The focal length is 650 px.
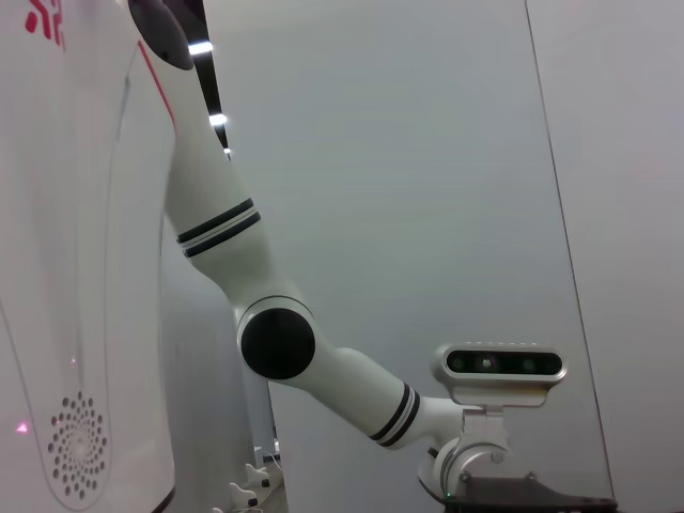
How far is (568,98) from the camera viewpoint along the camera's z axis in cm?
78.8

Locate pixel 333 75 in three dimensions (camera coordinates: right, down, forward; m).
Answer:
(-0.019, -0.231, 0.818)

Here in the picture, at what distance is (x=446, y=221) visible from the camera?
80.3 centimetres

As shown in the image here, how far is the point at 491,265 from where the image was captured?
2.616 ft

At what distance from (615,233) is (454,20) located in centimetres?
32.4

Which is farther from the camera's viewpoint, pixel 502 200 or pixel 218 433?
pixel 218 433

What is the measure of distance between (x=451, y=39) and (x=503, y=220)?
23.3cm

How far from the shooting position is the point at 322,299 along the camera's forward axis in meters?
0.820

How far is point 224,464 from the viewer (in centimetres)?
176.3

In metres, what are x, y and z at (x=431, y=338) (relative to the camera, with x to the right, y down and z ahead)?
(0.102, 0.100, 0.805)

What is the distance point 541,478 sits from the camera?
79.1 cm

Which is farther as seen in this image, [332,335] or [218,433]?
[218,433]

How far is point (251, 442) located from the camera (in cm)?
196.0

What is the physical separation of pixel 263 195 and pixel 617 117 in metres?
0.442

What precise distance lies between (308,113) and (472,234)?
25.7 centimetres

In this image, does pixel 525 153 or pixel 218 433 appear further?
pixel 218 433

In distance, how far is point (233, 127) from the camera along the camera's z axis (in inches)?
32.72

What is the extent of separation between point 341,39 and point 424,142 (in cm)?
16.8

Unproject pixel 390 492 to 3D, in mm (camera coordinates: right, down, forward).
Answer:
(51, 292, 810)

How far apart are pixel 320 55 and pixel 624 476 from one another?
2.080 ft

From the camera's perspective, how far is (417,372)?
2.647ft
